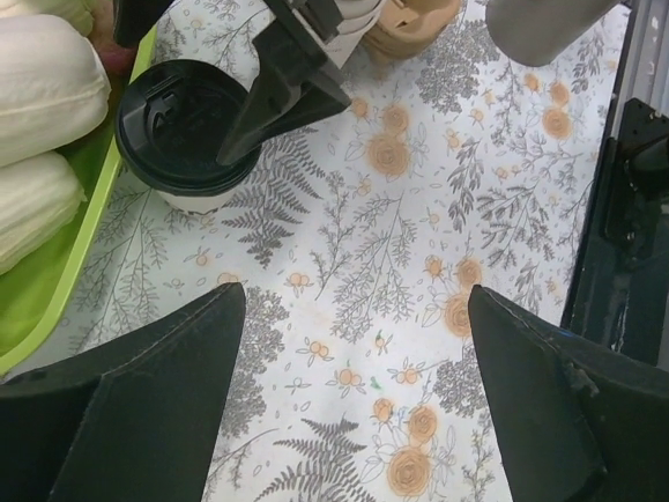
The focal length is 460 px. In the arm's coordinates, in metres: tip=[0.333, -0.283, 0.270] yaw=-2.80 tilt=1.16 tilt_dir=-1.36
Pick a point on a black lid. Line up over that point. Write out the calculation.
Black lid: at (178, 109)
Going straight down, the gripper lands at: (272, 337)
Offset right in the image ~ -0.079 m
Offset up in the image ~ 0.130 m
Image right, in the arm's axes = (cos(yaw), sin(yaw)) = (cos(-2.80), sin(-2.80)) = (-0.942, -0.335)
Image up, in the arm's axes = (-sin(yaw), cos(yaw)) = (0.335, -0.942)
Move = offset right * image right + offset up * image up = -0.079 * (-0.942, -0.335) + 0.130 * (0.335, -0.942) = (0.118, -0.096) m
Goal = tip + move = (0.333, -0.283) + (0.118, -0.096) = (0.451, -0.379) m
Distance to move = sqrt(0.118**2 + (-0.096)**2) = 0.152 m
Lined up already (within 0.02 m)? 0.152 >= 0.02, so no
